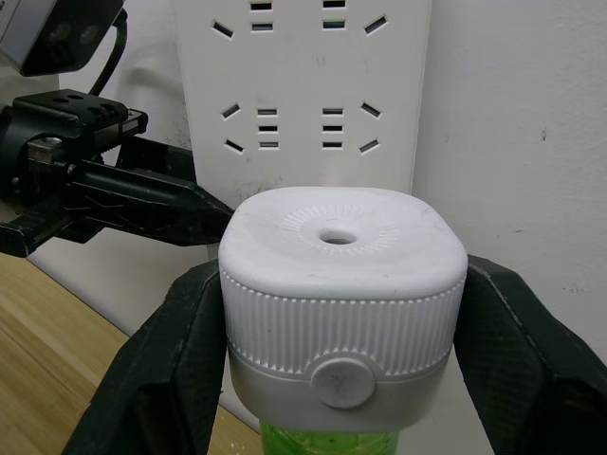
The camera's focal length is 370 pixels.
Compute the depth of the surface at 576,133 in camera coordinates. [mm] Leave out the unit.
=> 134
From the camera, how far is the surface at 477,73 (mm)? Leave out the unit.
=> 140
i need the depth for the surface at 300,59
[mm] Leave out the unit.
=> 119
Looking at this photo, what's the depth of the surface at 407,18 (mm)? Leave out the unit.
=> 111
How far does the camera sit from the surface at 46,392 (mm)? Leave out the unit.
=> 319
